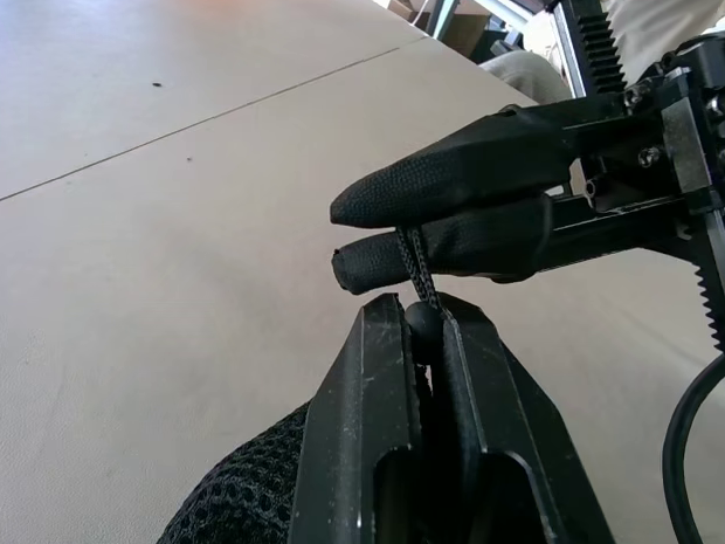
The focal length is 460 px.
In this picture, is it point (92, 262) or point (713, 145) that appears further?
point (92, 262)

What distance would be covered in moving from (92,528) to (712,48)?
20.1 cm

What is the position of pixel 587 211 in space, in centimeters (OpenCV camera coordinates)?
(5.7, -1.5, 11.5)

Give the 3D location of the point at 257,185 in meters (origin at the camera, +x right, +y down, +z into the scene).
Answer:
(-0.058, -0.048, 0.256)

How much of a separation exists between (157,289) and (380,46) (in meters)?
0.39

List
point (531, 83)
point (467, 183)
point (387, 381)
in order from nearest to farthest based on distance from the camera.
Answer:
point (387, 381) → point (467, 183) → point (531, 83)

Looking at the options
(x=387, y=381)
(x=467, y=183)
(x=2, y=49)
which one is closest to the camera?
(x=387, y=381)

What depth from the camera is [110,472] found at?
139 millimetres

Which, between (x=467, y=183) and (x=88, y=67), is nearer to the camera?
(x=467, y=183)

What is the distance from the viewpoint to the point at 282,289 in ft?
0.70

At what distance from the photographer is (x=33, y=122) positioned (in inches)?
8.83

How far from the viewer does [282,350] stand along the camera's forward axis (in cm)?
19.1

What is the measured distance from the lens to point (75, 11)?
1.002ft

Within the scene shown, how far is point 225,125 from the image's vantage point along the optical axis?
0.928 feet

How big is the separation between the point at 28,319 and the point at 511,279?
6.34 inches

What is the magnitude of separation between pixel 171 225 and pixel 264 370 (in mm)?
85

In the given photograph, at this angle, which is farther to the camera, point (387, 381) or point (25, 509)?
point (25, 509)

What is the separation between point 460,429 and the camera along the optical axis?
0.203 ft

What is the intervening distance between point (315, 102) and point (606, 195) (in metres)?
0.26

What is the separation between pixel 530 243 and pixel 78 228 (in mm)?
183

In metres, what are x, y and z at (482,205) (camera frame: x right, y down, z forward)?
(0.025, -0.014, 0.094)

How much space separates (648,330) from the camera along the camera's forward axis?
0.987 ft

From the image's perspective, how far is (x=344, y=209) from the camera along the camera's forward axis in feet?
0.31
